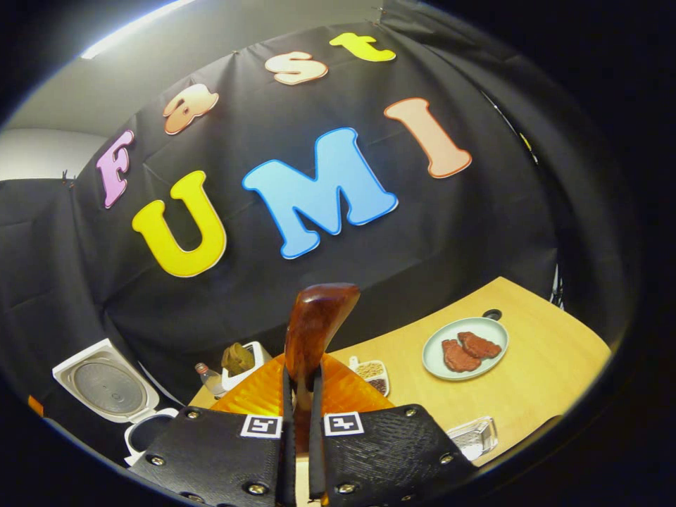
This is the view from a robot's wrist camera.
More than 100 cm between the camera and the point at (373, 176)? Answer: no
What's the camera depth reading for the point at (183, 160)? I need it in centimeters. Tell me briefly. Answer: Close to 53.1 cm.
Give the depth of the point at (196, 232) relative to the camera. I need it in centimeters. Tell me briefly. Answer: About 56.7 cm from the camera.
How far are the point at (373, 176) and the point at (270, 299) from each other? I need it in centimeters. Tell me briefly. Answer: Straight line: 47.2 cm.
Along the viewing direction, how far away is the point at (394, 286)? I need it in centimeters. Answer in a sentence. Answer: I'd estimate 59.6 cm.
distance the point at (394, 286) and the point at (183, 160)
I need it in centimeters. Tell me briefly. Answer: ~76.9 cm
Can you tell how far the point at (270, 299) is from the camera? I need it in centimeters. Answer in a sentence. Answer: I'd estimate 60.3 cm.
